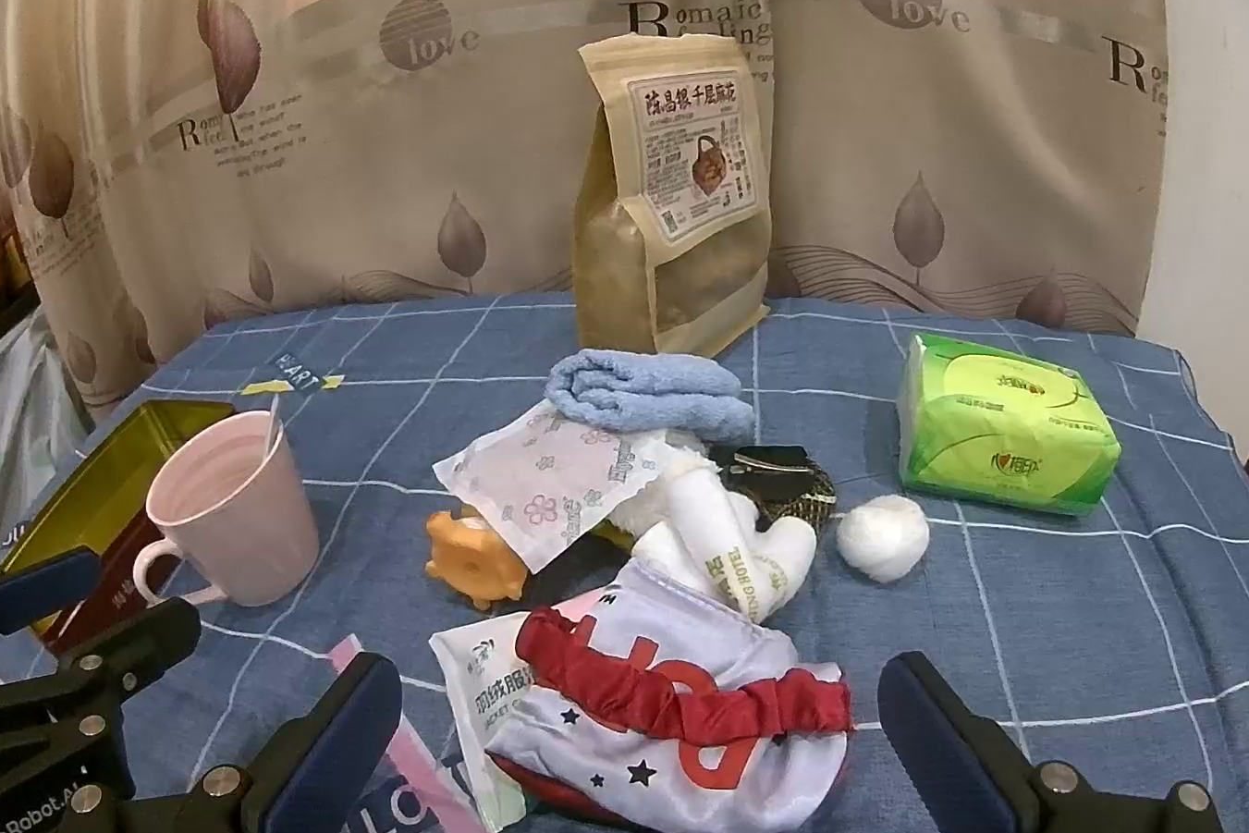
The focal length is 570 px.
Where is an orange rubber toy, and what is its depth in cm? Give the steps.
Pixel: (469, 557)
Endpoints: (428, 519), (509, 600)
Size in pixels = √((509 - 428)² + (600 - 519)²) = 115 px
True size ≈ 5.2 cm
Depth = focal length × true size / size in pixels = 570 × 5.2 / 115 = 25.8 cm
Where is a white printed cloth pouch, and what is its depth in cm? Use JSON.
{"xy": [681, 733], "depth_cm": 17.4}
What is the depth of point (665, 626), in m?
0.19
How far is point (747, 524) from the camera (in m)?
0.24
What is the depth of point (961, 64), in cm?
31.3
